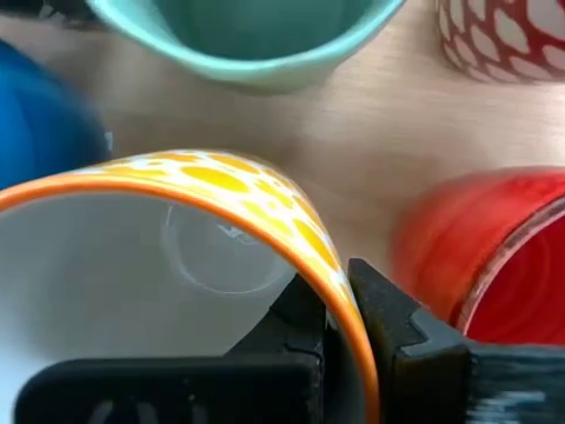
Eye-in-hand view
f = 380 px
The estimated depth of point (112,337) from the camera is 4.8 inches.
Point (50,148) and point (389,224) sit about 5.6 inches from each other.
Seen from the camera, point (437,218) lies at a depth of 4.6 inches.
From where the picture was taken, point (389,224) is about 7.4 inches away.
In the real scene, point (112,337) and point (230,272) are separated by 2.1 inches, point to point.
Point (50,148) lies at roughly 4.5 inches from the camera.
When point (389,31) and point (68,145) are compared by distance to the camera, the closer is point (68,145).
